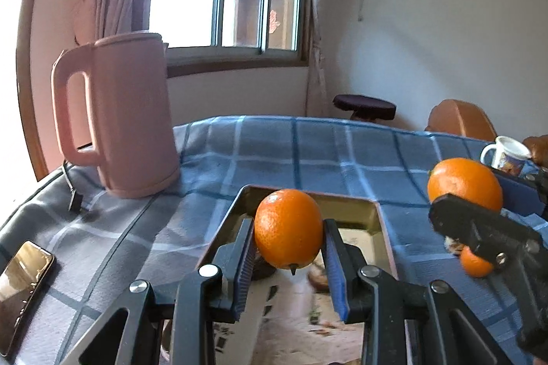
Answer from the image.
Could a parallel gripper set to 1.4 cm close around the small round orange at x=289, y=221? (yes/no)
no

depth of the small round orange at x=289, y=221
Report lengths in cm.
10.2 cm

